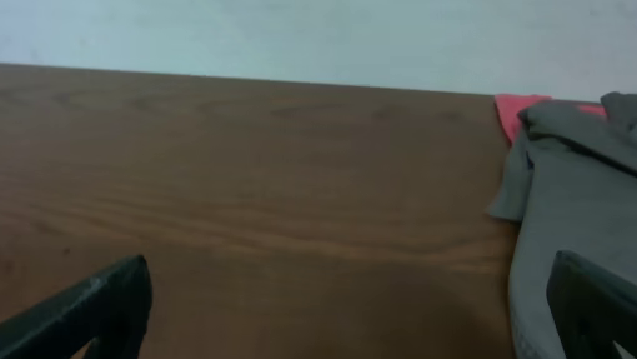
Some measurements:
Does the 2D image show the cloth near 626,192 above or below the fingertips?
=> above
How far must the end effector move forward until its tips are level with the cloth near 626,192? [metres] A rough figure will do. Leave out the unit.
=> 0.21
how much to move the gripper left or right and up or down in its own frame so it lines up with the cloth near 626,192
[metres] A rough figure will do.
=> right by 0.23, down by 0.11
